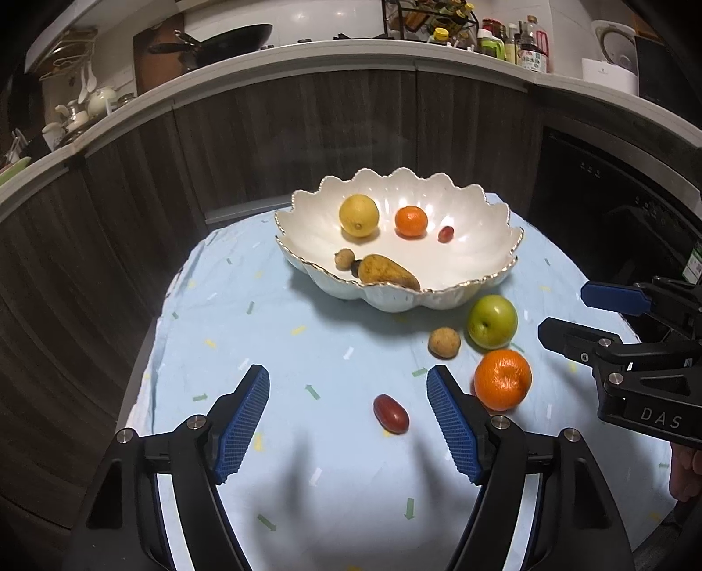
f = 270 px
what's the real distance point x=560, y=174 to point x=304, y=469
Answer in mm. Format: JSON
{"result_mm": 845}

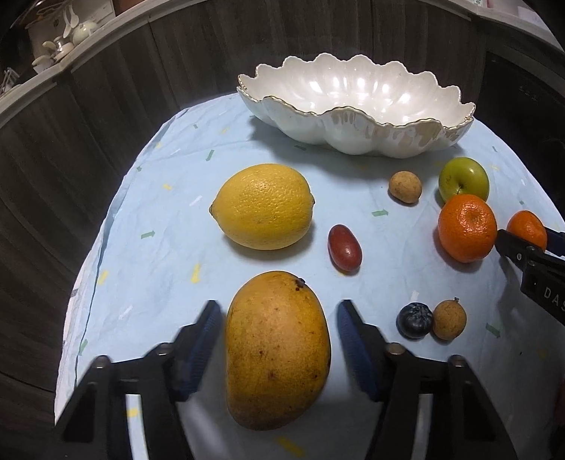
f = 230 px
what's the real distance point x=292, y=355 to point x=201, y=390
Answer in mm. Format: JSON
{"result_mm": 62}

